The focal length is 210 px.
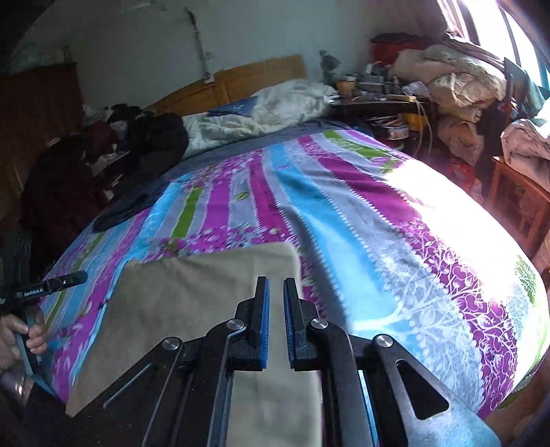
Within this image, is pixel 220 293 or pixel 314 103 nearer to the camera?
pixel 220 293

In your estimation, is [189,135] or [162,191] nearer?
[162,191]

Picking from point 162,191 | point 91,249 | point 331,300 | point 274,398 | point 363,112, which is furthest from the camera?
point 363,112

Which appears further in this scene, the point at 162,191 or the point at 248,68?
the point at 248,68

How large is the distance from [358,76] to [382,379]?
2.00 m

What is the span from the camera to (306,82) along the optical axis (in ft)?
4.77

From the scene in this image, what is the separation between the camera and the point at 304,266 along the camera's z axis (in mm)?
280

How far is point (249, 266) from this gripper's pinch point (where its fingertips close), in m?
0.13

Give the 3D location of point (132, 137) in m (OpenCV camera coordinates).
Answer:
(-1.246, -0.821, 1.441)

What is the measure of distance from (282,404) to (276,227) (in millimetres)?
281

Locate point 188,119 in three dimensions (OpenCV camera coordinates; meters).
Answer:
(-0.650, -0.852, 1.380)

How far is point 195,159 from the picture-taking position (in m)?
1.17

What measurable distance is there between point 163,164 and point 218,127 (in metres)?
0.44

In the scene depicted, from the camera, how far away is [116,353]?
6.97 inches

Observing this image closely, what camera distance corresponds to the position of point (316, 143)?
75.9cm

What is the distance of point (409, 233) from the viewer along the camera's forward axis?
0.846 ft

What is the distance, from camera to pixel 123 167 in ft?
4.44

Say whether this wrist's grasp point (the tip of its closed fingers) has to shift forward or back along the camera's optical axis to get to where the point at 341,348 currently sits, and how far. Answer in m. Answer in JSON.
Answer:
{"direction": "back", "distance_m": 0.065}

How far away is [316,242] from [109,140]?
1939 mm

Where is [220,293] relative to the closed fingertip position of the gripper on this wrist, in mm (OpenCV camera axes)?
(-60, 36, 97)

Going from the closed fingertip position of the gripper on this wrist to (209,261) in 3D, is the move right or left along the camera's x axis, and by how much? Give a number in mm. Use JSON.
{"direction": "left", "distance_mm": 88}

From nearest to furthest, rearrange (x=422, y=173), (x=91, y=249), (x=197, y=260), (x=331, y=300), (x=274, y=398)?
(x=274, y=398), (x=331, y=300), (x=197, y=260), (x=422, y=173), (x=91, y=249)

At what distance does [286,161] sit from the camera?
65.3 cm

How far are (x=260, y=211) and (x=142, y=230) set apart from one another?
14.35 inches

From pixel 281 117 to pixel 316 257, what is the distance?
46.75 inches

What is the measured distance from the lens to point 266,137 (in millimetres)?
1112

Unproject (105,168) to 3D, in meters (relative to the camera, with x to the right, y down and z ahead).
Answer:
(-1.415, -0.517, 1.315)
